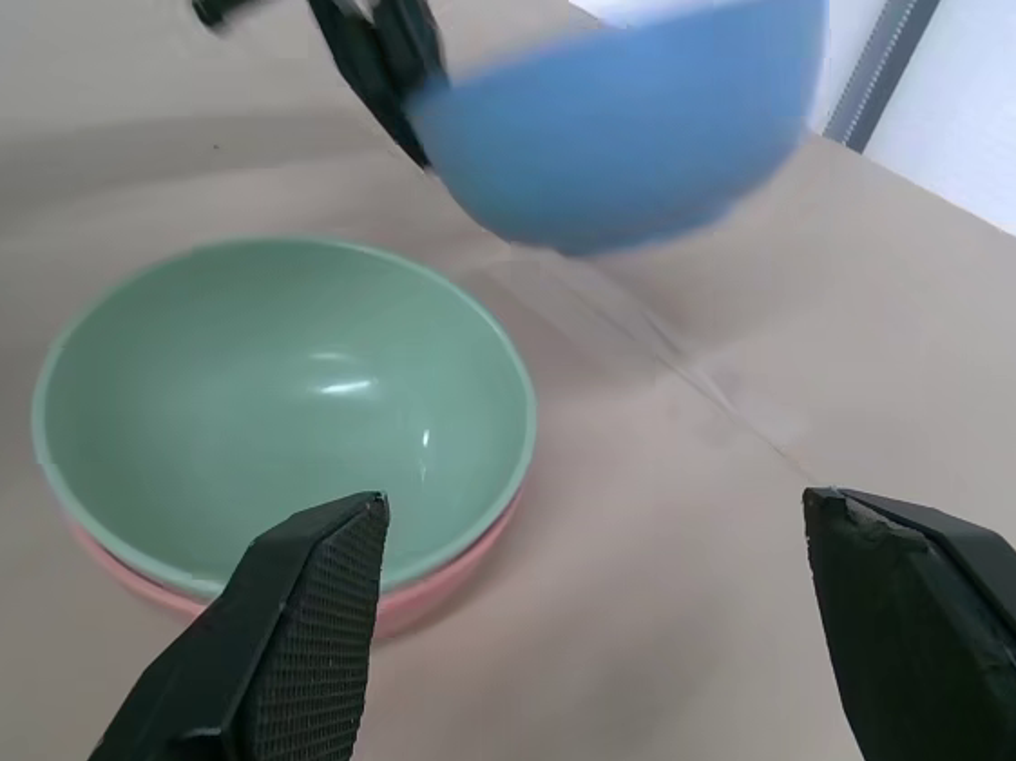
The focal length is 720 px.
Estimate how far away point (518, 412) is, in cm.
23.0
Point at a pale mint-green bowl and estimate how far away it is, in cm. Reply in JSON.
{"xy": [227, 433], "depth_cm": 25.1}
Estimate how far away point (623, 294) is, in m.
0.40
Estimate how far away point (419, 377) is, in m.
0.27
